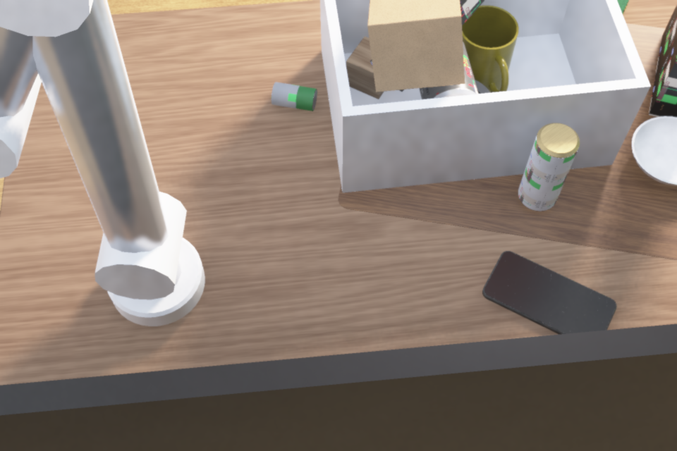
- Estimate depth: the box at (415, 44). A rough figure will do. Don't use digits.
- one hundred one centimetres
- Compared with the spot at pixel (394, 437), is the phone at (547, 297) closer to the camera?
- no
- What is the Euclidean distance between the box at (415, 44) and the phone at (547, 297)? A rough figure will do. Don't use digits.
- thirty-six centimetres
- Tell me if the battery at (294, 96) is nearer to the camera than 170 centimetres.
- yes
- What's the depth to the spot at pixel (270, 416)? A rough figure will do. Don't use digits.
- fifty-eight centimetres
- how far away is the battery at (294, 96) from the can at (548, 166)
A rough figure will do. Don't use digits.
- thirty-eight centimetres
